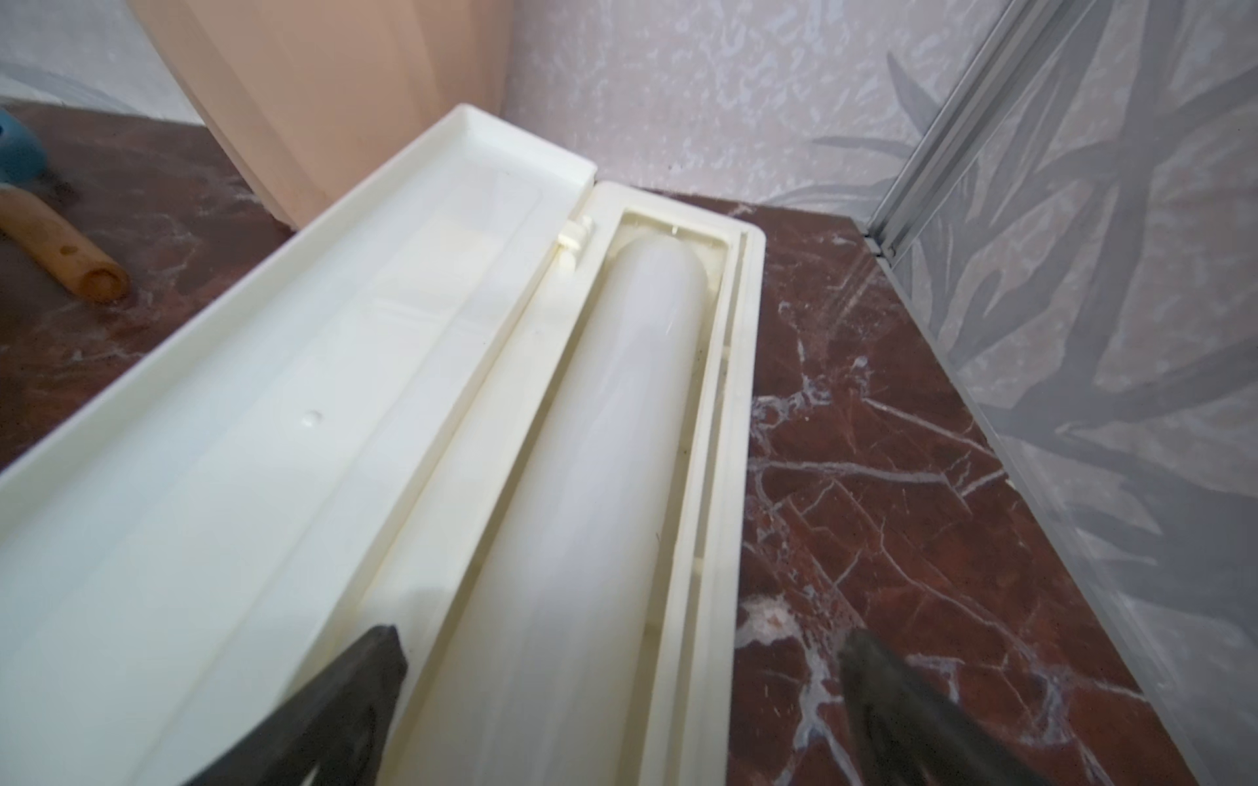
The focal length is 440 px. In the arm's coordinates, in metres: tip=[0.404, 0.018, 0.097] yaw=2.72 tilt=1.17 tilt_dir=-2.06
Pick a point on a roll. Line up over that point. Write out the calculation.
Roll: pixel (597, 476)
Where the gripper would land: (607, 664)
Gap right in the image ~ -0.005 m
Gap up in the image ~ 0.046 m
Image right, in the arm's axes = (cos(yaw), sin(yaw)) = (cos(2.72), sin(2.72)) = (-0.912, 0.409)
Image up, in the arm's axes = (-sin(yaw), cos(yaw)) = (-0.409, -0.912)
Move = gap right * image right + gap up * image up = -0.005 * (-0.912, 0.409) + 0.046 * (-0.409, -0.912) = (-0.014, -0.044) m
Target = tip + move = (0.404, 0.018) + (-0.014, -0.044) = (0.390, -0.026) m
Length of the move = sqrt((-0.014)**2 + (-0.044)**2) = 0.046 m
Lined up to begin with (within 0.02 m)? 0.046 >= 0.02, so no
